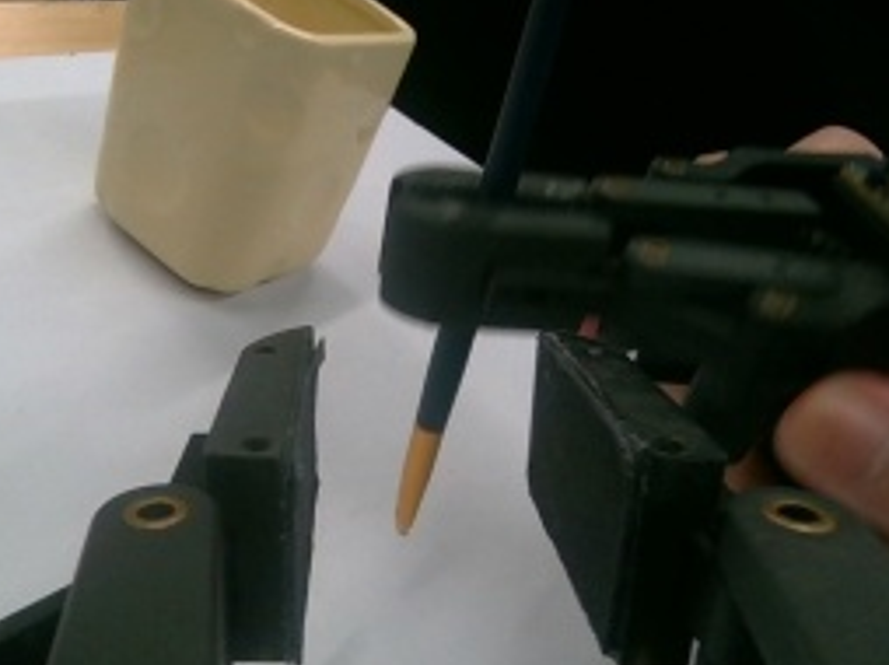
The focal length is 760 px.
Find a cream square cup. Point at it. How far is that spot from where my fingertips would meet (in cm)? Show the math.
Where the fingertips would meet: pixel (419, 428), depth ≈ 11.2 cm
Cream square cup: pixel (260, 64), depth ≈ 23.9 cm
Forward = object depth - fingertip depth = 23.9 - 11.2 = 12.7 cm
Right of the fingertips ≈ -3.8 cm
Down from the fingertips ≈ -10.7 cm
Straight-line distance = √(forward² + right² + down²) = √(12.7² + (-3.8)² + (-10.7)²) = 17.0 cm
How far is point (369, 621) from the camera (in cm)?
22.4
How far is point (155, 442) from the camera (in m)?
0.242
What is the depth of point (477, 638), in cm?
23.4
